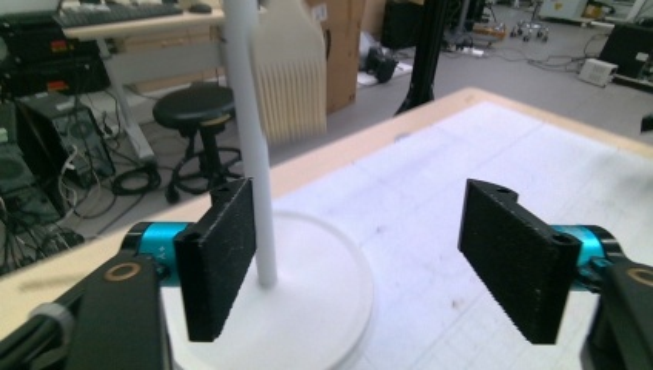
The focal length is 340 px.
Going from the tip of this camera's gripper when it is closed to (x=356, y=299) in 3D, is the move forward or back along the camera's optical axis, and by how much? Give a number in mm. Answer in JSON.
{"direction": "forward", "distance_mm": 208}

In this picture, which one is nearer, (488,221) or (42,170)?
(488,221)

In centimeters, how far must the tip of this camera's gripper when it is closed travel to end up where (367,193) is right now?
35.6

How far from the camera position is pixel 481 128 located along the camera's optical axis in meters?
0.632

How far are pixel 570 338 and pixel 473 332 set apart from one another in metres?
0.089

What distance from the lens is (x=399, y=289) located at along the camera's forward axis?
0.344 metres

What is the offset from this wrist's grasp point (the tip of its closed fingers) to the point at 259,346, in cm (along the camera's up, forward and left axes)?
(-13.0, 17.0, 6.7)

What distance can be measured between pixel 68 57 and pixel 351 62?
6.118 ft

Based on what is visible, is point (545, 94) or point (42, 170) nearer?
point (42, 170)

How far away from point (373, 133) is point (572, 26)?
5.020 meters

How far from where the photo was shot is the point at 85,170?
1.423 metres

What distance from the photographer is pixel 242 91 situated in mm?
217

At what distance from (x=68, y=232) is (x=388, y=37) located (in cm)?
289.7

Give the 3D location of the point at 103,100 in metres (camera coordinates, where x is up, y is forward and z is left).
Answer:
(0.560, 2.206, 1.483)

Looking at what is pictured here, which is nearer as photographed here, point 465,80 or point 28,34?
point 28,34

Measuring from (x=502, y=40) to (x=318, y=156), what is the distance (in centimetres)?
389.1

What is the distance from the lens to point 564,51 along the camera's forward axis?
328.2cm

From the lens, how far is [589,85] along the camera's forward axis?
255.5cm

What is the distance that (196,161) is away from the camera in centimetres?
156.9

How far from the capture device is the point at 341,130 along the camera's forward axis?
6.407 feet

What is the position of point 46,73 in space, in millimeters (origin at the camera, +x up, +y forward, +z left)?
(722, 2139, 1805)

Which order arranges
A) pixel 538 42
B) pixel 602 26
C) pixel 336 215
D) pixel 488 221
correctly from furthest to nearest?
pixel 602 26 > pixel 538 42 > pixel 336 215 > pixel 488 221

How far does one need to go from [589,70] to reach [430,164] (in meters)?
2.961

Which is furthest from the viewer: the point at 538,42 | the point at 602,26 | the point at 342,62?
the point at 602,26

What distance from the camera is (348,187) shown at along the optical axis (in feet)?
1.568

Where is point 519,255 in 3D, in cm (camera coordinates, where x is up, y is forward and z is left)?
(-1.6, 7.6, -4.4)

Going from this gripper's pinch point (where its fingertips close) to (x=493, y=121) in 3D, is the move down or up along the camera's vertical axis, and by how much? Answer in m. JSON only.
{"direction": "up", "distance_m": 0.134}
